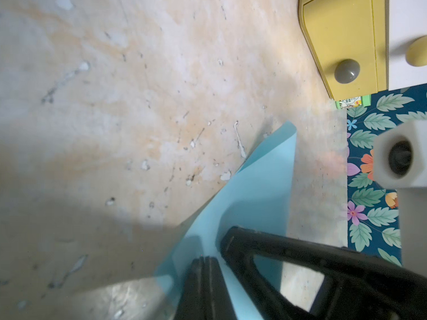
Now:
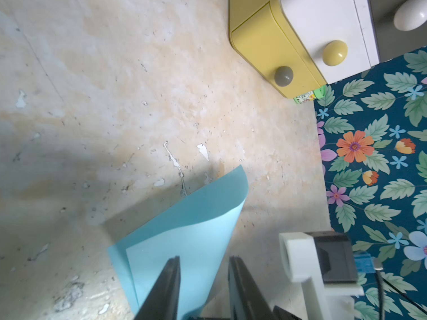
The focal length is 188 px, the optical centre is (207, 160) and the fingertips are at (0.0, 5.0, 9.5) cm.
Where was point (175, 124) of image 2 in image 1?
[247, 101]
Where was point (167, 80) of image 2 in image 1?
[244, 40]
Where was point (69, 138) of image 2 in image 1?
[130, 85]
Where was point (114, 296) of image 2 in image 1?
out of view
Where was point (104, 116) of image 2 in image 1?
[176, 64]
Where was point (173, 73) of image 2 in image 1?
[250, 34]
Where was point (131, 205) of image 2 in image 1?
[194, 203]
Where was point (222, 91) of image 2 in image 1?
[288, 74]
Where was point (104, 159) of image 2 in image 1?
[170, 129]
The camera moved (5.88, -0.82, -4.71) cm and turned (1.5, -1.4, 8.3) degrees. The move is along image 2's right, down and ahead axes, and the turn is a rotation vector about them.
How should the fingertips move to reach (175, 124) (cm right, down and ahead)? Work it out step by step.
Same point in image 1: (247, 101)
Lens distortion: small
Without the rotation = (247, 101) rotated by (-1.5, 1.4, -8.3) degrees = (243, 101)
Disparity in x = 243 - 175 = 68 px
Pixels from centre = 243 - 207 = 36 px
Depth = (focal length * move right - pixels from centre * move ahead) / disparity = (188 * 5.88 - 36 * (-4.71)) / 68 = (1105.44 - (-169.56)) / 68 = 1275 / 68 = 18.8 cm
Right of the camera ≈ -3.2 cm
Down from the camera ≈ -3.4 cm
From the fingertips = (right, down, depth) - fingertips = (-3.2, -3.4, 18.8) - (0.0, 5.0, 9.5) = (-3.2, -8.4, 9.3) cm
Between the fingers? no
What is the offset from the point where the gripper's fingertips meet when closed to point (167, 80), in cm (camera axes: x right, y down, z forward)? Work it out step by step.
Same point in image 1: (244, 40)
Lens distortion: small
Without the rotation = (244, 40) rotated by (-1.5, 1.4, -8.3) degrees = (231, 42)
Disparity in x = 231 - 167 = 64 px
Pixels from centre = 231 - 207 = 24 px
Depth = (focal length * move right - pixels from centre * move ahead) / disparity = (188 * 5.88 - 24 * (-4.71)) / 64 = (1105.44 - (-113.04)) / 64 = 1218.48 / 64 = 19.0 cm
Right of the camera ≈ -4.1 cm
Down from the camera ≈ -7.6 cm
From the fingertips = (right, down, depth) - fingertips = (-4.1, -7.6, 19.0) - (0.0, 5.0, 9.5) = (-4.1, -12.6, 9.5) cm
Between the fingers? no
